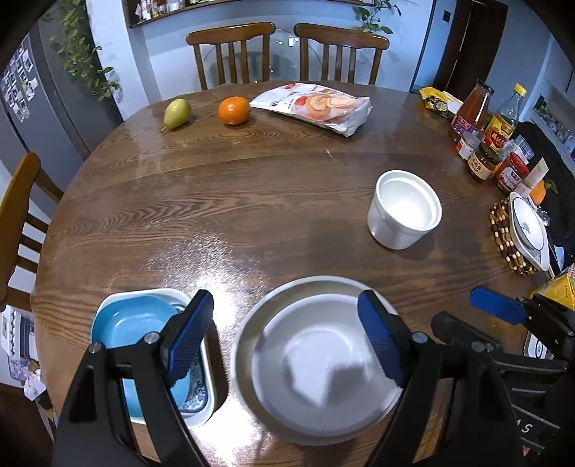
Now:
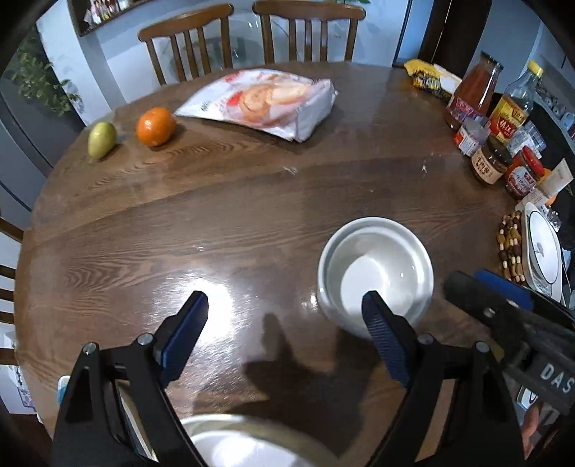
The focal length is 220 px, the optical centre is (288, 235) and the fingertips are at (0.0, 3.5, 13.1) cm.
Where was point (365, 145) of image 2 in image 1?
[391, 144]
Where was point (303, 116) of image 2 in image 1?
[352, 118]
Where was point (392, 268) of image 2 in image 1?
[414, 209]
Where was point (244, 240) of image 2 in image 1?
[314, 189]
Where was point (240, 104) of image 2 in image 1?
[306, 105]
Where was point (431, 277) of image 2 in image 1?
[440, 215]
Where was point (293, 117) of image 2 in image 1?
[346, 118]
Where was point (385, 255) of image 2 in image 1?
[410, 199]
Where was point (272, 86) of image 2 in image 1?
[329, 96]
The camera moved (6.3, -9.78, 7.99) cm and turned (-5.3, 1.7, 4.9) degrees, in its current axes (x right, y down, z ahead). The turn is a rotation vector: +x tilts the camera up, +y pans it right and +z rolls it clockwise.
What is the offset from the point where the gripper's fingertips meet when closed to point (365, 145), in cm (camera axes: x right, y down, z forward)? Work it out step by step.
Match in image 1: (391, 144)
Lens distortion: too large to triangulate
Estimated depth ≈ 26.9 cm
Right of the camera ≈ 10.4 cm
Down from the camera ≈ -12.1 cm
Offset = (right, down, depth) - fingertips = (10.4, -12.1, 26.9) - (0.0, 3.5, 13.1) = (10.4, -15.6, 13.8) cm
Between the fingers? no
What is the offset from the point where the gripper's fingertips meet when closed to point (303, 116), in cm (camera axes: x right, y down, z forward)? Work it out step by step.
Match in image 1: (352, 118)
Lens distortion: too large to triangulate
Estimated depth ≈ 22.6 cm
Right of the camera ≈ 1.7 cm
Down from the camera ≈ -13.6 cm
Offset = (right, down, depth) - fingertips = (1.7, -13.6, 22.6) - (0.0, 3.5, 13.1) = (1.7, -17.1, 9.5) cm
Between the fingers? no
